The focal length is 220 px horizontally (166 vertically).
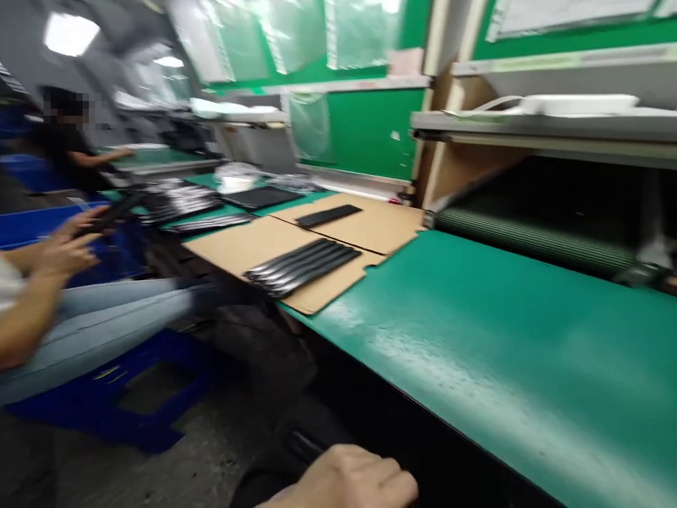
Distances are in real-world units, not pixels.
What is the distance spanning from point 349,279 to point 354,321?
4.57 inches

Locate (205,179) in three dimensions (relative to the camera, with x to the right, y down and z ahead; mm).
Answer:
(-622, -472, 1175)

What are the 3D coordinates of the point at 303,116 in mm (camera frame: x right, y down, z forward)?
(-121, -661, 841)

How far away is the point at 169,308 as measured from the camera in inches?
30.79

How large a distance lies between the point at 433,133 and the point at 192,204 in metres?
0.93

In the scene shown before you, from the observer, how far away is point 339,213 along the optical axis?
791mm

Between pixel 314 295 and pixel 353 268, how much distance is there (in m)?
0.12

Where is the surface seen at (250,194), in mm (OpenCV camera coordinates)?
(-465, -425, 1296)

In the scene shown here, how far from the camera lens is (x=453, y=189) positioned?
667 millimetres

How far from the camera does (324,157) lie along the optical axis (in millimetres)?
918

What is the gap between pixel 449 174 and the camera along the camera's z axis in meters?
0.65

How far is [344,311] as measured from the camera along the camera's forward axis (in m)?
0.41

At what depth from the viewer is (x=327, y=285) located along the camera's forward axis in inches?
18.35

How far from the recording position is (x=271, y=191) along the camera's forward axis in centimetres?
132.7

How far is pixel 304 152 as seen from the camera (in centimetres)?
98.2

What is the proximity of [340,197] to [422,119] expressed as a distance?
49.8cm
